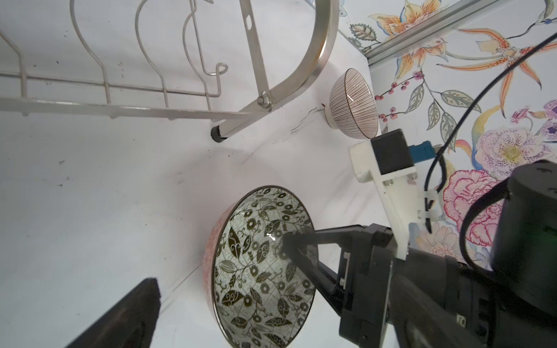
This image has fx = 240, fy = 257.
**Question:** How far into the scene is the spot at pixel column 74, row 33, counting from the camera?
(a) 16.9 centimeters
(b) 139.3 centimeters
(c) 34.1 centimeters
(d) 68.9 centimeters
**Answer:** a

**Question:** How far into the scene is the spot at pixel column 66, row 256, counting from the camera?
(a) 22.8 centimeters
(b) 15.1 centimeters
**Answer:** b

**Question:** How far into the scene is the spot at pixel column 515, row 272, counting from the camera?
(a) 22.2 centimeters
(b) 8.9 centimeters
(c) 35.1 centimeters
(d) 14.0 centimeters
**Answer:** d

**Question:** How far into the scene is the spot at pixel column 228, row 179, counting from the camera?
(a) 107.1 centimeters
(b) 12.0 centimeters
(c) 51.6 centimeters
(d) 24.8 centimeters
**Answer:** d

